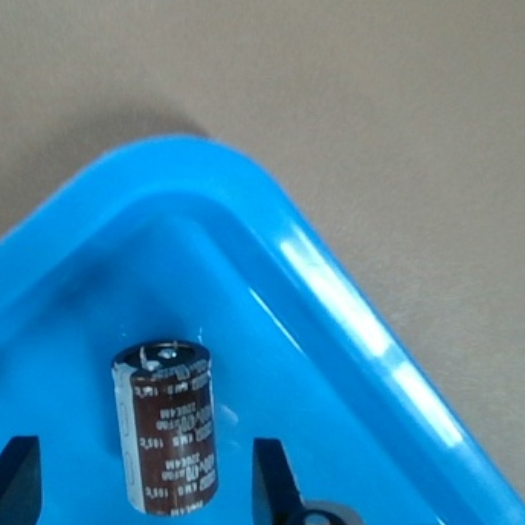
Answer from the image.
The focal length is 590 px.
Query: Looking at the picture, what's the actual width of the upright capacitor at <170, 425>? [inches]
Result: 1.1 in
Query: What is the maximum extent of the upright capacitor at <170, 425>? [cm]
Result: 5.2 cm
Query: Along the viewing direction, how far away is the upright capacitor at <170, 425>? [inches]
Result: 6.6 in
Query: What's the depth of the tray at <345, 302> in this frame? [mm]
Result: 163 mm
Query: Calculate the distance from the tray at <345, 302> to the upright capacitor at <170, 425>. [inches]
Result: 2.4 in
